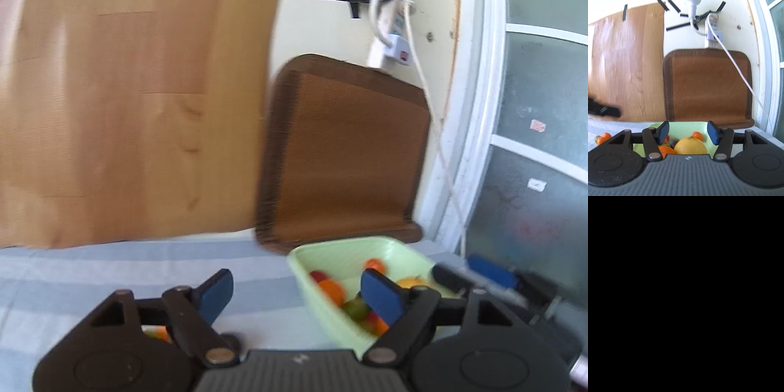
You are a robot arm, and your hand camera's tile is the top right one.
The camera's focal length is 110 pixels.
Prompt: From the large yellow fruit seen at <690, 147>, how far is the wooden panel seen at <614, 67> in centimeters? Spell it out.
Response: Forty-eight centimetres.

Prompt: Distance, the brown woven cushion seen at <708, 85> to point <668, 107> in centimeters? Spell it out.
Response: Eighteen centimetres.

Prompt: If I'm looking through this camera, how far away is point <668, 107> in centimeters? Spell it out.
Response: Forty-five centimetres.

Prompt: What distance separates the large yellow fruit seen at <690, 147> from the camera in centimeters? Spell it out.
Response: Eighteen centimetres.

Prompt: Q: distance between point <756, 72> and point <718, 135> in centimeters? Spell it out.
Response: Forty-nine centimetres.

